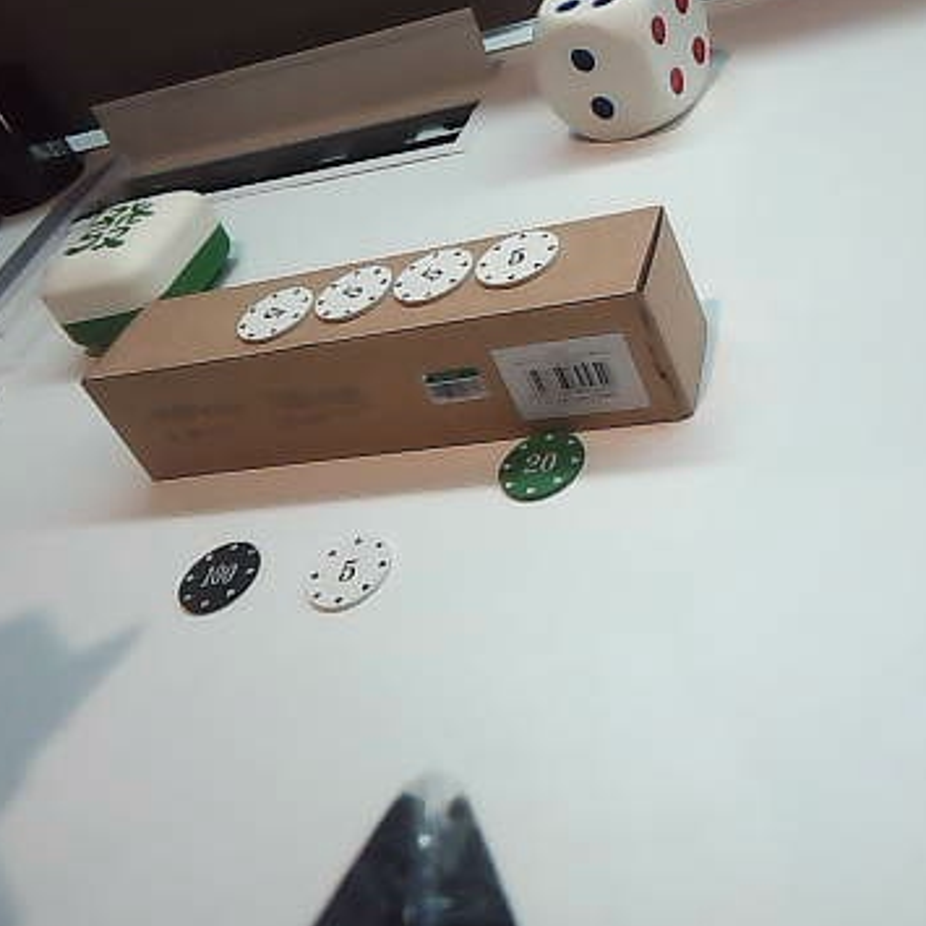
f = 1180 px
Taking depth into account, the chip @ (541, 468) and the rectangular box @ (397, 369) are eight centimetres apart.
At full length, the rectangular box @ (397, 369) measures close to thirty centimetres.
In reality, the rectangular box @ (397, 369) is nine centimetres wide.
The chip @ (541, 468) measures four centimetres across.
